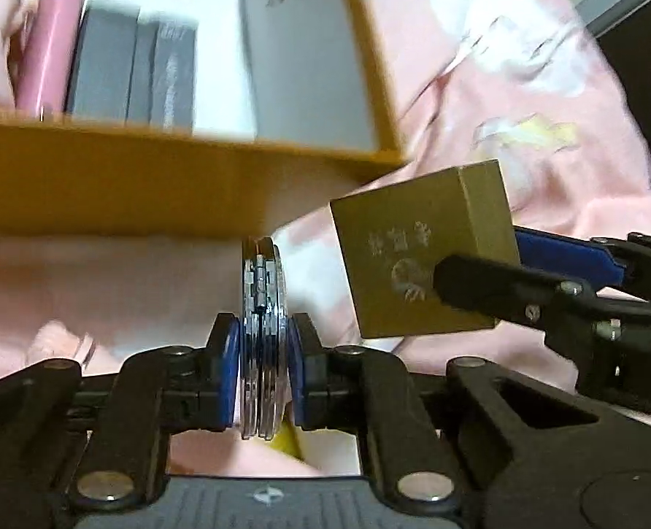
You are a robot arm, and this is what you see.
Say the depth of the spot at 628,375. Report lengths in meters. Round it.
0.12 m
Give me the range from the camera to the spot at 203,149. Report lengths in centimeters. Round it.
16 cm
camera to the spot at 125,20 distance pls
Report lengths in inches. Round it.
8 in
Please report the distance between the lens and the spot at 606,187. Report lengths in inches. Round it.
13 in
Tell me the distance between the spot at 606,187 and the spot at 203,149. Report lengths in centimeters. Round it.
28 cm
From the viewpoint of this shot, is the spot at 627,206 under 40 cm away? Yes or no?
yes
